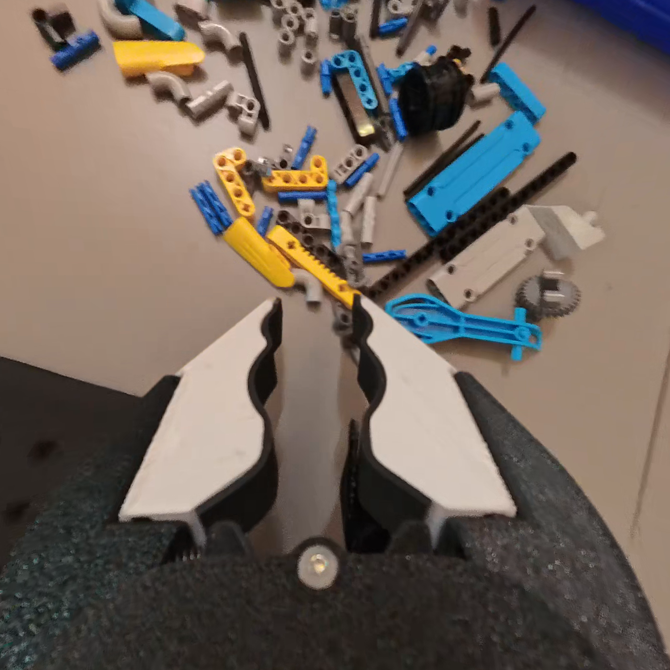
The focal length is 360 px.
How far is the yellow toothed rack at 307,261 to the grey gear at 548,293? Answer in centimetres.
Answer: Approximately 12.5 centimetres.
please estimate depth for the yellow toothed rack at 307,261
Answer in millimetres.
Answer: Approximately 174 millimetres.
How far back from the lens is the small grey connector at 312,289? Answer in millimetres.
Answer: Approximately 174 millimetres.
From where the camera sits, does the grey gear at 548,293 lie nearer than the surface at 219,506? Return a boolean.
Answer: False
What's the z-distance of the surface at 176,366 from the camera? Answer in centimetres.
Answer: Approximately 16.4 centimetres.
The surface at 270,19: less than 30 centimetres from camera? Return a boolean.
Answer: True
